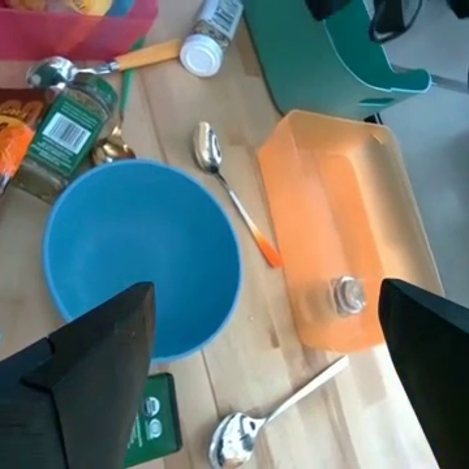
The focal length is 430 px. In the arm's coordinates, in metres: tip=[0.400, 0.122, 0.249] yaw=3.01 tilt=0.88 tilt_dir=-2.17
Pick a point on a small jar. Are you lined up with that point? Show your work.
Small jar: at (206, 44)
Where the gripper would land if lowered vertically: (85, 370)
Gap right in the picture: about 0.070 m
Gap up in the picture: about 0.325 m
Picture right, in the arm's axes = (cos(yaw), sin(yaw)) = (cos(3.01), sin(3.01)) = (-0.991, 0.131)
Picture up, in the arm's axes = (-sin(yaw), cos(yaw)) = (-0.131, -0.991)
Move = gap right * picture right + gap up * picture up = 0.070 * (-0.991, 0.131) + 0.325 * (-0.131, -0.991) = (-0.112, -0.313) m
Goal = tip + move = (0.400, 0.122) + (-0.112, -0.313) = (0.288, -0.191) m
Length of the move = sqrt((-0.112)^2 + (-0.313)^2) = 0.332 m
Lined up (within 0.02 m)? 0.332 >= 0.02, so no
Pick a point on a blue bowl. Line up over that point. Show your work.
Blue bowl: at (140, 228)
Where the gripper would land if lowered vertically: (85, 370)
Gap right in the picture: about 0.026 m
Gap up in the picture: about 0.115 m
Picture right, in the arm's axes = (cos(yaw), sin(yaw)) = (cos(3.01), sin(3.01)) = (-0.991, 0.131)
Picture up, in the arm's axes = (-sin(yaw), cos(yaw)) = (-0.131, -0.991)
Move = gap right * picture right + gap up * picture up = 0.026 * (-0.991, 0.131) + 0.115 * (-0.131, -0.991) = (-0.041, -0.111) m
Goal = tip + move = (0.400, 0.122) + (-0.041, -0.111) = (0.359, 0.011) m
Length of the move = sqrt((-0.041)^2 + (-0.111)^2) = 0.118 m
Lined up before the move (within 0.02 m)? 0.118 >= 0.02, so no
